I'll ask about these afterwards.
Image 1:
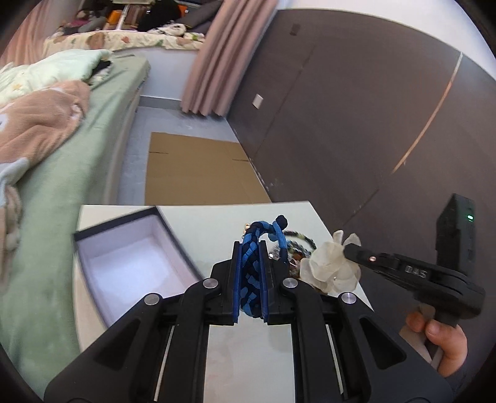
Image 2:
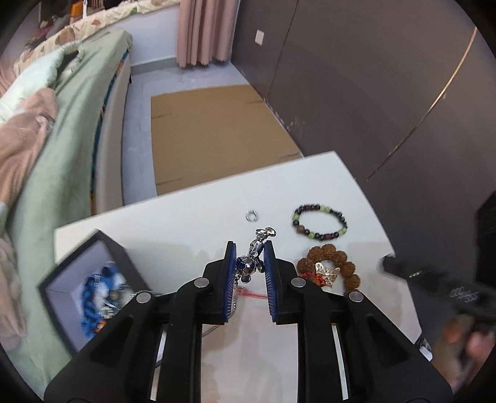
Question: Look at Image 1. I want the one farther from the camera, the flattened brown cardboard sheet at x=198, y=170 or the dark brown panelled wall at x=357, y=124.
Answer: The flattened brown cardboard sheet.

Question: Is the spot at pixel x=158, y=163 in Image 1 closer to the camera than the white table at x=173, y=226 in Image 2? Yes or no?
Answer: No.

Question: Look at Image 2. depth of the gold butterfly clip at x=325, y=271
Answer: About 19.4 cm.

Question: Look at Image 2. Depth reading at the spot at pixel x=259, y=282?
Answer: About 18.5 cm.

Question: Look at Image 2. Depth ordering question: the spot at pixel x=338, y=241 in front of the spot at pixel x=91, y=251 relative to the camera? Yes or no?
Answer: No.

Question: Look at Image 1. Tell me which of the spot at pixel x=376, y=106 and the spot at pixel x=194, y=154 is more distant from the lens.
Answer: The spot at pixel x=194, y=154.

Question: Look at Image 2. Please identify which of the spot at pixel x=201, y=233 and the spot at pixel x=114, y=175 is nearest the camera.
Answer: The spot at pixel x=201, y=233.

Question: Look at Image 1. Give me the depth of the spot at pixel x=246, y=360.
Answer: About 16.2 cm.

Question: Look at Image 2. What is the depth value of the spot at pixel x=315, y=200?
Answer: About 24.2 cm.

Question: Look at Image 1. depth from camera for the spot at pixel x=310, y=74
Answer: About 83.6 cm.

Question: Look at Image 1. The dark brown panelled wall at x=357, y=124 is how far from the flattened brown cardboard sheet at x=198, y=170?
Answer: About 84.8 cm.

